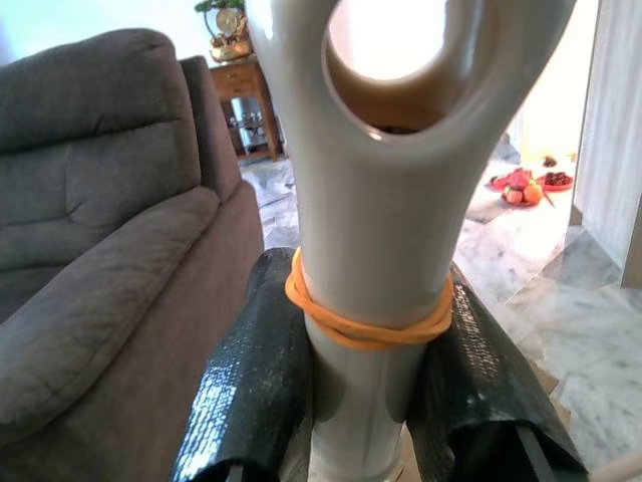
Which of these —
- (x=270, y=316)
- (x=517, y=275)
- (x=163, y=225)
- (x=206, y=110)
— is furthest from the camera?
(x=517, y=275)

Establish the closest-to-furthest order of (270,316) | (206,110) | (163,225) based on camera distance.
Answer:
(270,316) → (163,225) → (206,110)

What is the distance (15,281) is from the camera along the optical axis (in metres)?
0.939

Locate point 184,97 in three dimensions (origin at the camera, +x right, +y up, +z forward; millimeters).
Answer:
(-331, 333, 958)

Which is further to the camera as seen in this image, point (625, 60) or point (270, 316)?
point (625, 60)

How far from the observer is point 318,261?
0.189 feet

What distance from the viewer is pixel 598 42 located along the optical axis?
3.894 feet

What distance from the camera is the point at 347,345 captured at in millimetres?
60

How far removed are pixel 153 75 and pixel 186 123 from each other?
0.387 ft

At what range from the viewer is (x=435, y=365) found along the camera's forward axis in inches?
2.42

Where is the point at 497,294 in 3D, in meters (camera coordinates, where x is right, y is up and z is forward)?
(0.508, -0.163, 1.200)

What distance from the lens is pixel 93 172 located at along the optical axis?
36.87 inches

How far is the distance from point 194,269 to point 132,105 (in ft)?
1.285

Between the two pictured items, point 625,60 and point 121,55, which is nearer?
point 121,55

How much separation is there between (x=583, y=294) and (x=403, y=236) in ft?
4.246

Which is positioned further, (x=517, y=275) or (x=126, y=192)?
(x=517, y=275)

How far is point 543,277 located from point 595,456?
55.2cm

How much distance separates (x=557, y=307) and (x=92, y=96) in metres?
1.268

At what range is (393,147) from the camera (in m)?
0.056

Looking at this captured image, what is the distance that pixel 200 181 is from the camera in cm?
100.9

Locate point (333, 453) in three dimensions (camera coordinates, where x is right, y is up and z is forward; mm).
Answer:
(2, -43, 81)

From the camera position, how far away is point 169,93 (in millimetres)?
923

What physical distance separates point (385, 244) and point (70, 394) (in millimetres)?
612
